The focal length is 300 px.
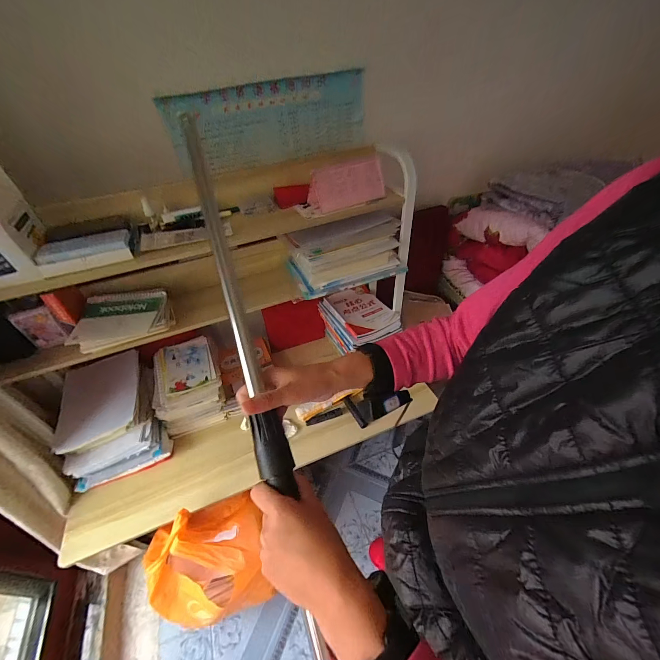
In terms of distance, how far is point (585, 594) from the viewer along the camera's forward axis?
154 mm

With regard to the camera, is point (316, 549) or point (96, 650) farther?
point (96, 650)

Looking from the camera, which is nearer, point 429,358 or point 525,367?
point 525,367

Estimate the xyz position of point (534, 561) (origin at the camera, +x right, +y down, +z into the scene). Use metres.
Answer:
(0.122, 0.138, 0.180)

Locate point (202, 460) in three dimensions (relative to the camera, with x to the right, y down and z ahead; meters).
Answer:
(-0.422, 0.433, 1.001)

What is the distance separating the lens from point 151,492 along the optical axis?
36.31 inches

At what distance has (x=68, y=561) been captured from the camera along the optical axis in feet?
2.705

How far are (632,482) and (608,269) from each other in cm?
11.8

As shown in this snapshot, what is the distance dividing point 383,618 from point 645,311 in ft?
0.948

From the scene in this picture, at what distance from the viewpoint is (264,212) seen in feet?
2.738

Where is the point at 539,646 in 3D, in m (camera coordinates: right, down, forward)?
(0.116, 0.175, 0.167)

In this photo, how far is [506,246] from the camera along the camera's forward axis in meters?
1.190

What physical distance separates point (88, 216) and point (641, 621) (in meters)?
1.093

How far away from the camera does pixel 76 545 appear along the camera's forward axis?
84.4cm

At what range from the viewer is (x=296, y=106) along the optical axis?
937mm

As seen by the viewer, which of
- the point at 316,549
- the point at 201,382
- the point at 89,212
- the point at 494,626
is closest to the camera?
the point at 494,626

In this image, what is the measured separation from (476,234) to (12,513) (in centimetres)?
180.4

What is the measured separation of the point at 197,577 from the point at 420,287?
4.522 ft

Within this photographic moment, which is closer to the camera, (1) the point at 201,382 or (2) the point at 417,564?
(2) the point at 417,564

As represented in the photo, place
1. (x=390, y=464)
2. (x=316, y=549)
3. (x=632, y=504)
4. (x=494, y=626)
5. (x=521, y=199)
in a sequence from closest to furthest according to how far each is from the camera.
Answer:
(x=632, y=504) < (x=494, y=626) < (x=316, y=549) < (x=521, y=199) < (x=390, y=464)

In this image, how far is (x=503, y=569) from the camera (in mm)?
196

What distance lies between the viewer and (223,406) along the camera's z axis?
3.431ft

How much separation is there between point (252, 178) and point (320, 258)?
1.119 feet
